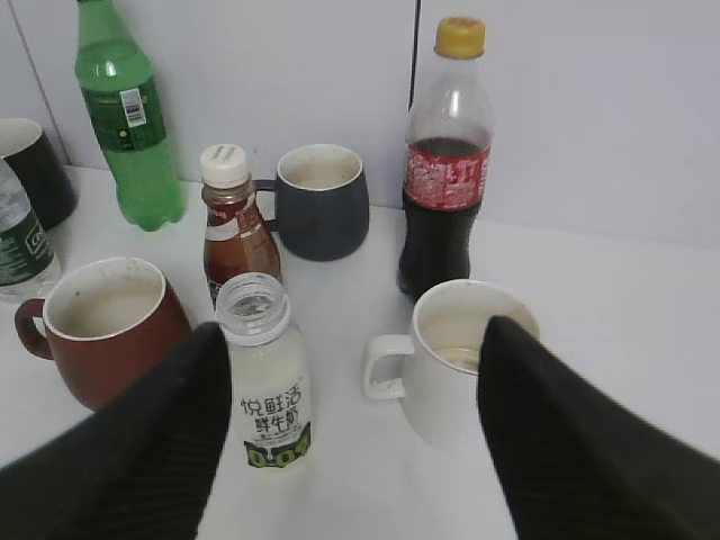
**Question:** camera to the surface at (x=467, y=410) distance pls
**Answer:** The surface at (x=467, y=410) sits about 33.3 cm away.

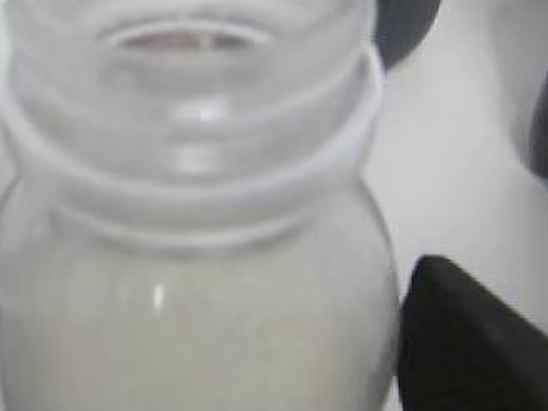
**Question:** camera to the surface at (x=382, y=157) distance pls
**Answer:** The surface at (x=382, y=157) sits about 27.0 cm away.

